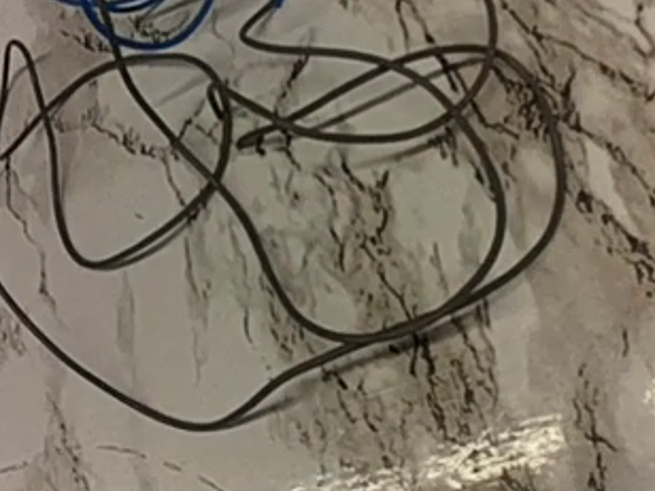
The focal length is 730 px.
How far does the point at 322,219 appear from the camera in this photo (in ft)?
0.539

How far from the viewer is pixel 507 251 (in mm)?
148

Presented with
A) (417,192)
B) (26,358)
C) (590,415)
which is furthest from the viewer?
(26,358)

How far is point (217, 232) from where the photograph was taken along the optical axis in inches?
6.83

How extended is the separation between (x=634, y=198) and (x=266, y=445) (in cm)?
9.4

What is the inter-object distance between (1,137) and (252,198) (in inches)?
3.72

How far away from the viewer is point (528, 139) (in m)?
0.151

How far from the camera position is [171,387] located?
168mm

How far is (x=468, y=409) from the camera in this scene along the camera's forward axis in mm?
143

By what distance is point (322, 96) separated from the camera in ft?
0.564

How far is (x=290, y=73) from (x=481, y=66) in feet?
0.155

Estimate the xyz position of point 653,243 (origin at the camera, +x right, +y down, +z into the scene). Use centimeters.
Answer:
(6.5, 0.0, 13.7)

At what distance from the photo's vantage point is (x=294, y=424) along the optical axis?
15.6 cm

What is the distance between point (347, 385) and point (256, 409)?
2.2cm

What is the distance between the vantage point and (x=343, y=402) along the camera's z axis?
0.153m

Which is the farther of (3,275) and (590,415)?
(3,275)

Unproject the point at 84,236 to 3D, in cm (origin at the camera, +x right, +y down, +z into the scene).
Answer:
(-6.5, -0.2, 18.9)

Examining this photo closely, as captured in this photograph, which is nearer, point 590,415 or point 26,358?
point 590,415

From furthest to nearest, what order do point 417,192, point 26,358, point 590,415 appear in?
point 26,358
point 417,192
point 590,415

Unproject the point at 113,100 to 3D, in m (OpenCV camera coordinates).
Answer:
(-0.060, -0.040, 0.196)

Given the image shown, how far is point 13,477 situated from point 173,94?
0.112 m

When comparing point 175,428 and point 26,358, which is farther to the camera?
point 26,358

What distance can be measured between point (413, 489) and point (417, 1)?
111 mm
